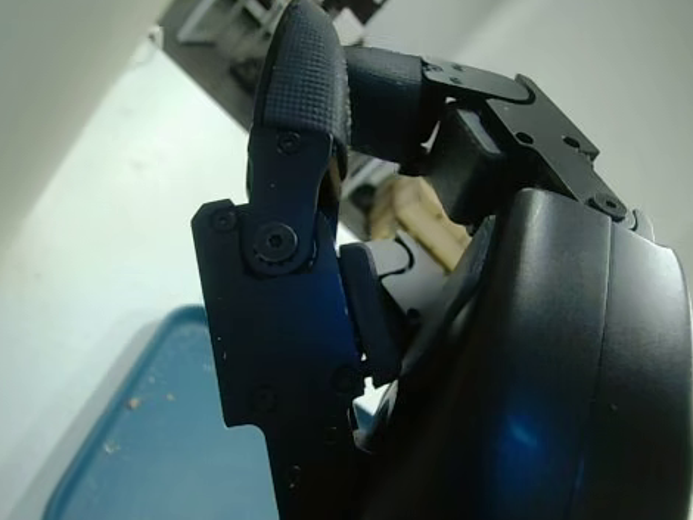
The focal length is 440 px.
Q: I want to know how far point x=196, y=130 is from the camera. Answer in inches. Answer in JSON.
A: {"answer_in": 19.1}
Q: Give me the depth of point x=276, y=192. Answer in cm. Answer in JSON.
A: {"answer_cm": 7.3}
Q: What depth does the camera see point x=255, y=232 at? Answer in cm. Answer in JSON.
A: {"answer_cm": 7.2}
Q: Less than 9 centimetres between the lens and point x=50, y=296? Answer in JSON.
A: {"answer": false}
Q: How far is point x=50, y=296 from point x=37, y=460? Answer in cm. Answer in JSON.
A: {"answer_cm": 8.4}
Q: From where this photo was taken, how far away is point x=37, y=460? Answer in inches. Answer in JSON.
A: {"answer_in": 6.7}
